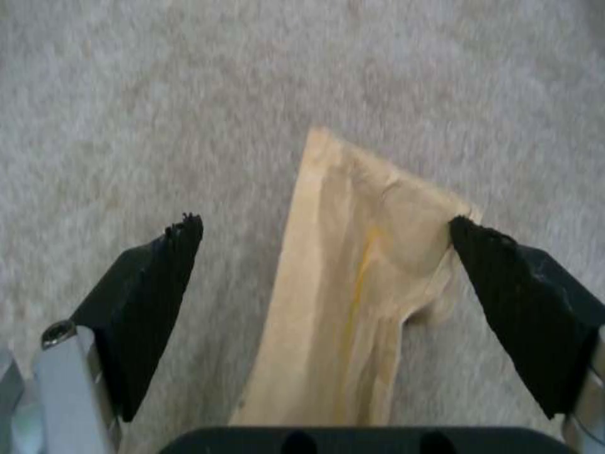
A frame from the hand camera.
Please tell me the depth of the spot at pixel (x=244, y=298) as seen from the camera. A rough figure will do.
16cm
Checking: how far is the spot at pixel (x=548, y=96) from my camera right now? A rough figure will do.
25cm
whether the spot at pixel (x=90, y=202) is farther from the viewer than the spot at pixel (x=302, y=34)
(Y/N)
N
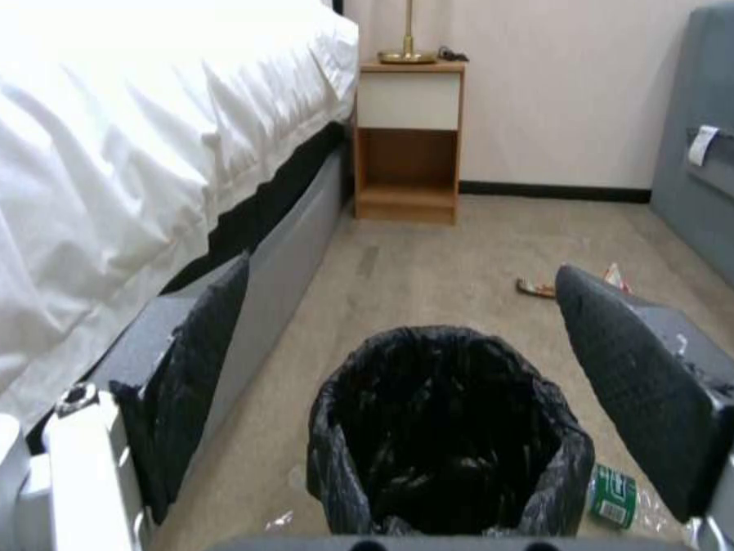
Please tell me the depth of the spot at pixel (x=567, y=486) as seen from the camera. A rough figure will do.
32cm
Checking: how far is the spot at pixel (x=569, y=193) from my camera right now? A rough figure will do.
174cm
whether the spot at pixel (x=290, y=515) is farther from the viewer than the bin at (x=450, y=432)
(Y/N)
Y
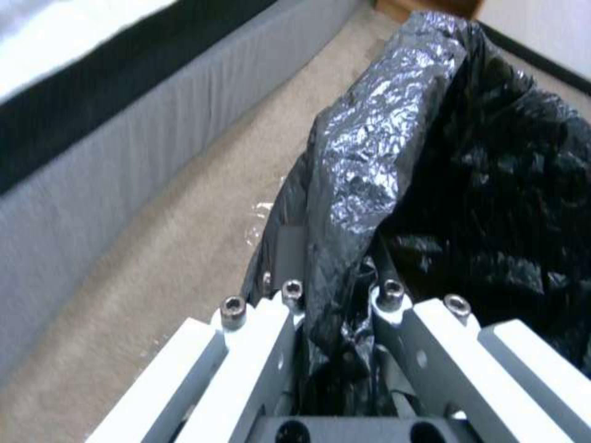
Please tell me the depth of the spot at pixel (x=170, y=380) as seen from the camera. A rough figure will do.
7cm
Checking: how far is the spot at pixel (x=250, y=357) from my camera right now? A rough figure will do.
8cm
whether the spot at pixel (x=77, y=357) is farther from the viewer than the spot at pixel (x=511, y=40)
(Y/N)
N
